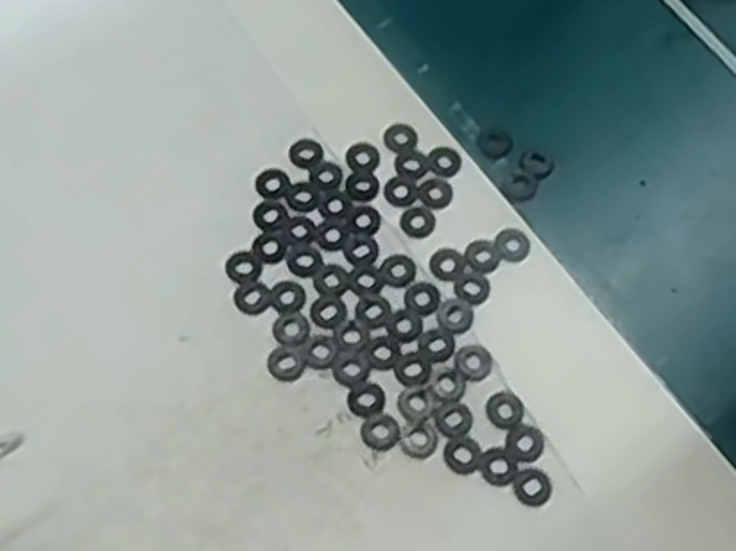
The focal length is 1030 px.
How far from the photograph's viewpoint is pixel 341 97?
1.093 feet

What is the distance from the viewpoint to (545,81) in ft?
1.107

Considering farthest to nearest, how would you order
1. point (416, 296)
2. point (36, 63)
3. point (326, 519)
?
point (36, 63)
point (416, 296)
point (326, 519)

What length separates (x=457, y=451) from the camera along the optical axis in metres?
0.283

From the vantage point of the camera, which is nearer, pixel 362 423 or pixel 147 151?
pixel 362 423

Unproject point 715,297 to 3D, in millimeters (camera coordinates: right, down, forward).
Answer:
(104, 7, 305)

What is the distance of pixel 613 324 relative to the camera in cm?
30.3

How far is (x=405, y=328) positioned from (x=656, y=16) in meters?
0.145

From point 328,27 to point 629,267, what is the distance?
0.420ft

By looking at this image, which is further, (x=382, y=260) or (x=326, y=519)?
(x=382, y=260)

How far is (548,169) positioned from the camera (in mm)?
323

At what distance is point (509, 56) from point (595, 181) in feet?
0.179

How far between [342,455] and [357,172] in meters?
0.090

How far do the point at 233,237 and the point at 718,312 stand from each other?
0.147 m

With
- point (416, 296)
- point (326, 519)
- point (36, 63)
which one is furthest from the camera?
point (36, 63)

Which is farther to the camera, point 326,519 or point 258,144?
point 258,144

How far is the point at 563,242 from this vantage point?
0.313 m

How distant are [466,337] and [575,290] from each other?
0.038m

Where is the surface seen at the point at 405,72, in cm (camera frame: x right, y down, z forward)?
(1.2, -6.7, 33.9)

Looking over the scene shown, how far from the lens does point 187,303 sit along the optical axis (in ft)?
0.993

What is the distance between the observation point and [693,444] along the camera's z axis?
287 millimetres

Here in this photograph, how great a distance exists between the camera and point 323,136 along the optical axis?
327 mm

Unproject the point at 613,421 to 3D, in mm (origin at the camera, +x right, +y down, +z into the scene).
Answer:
(70, 41, 290)
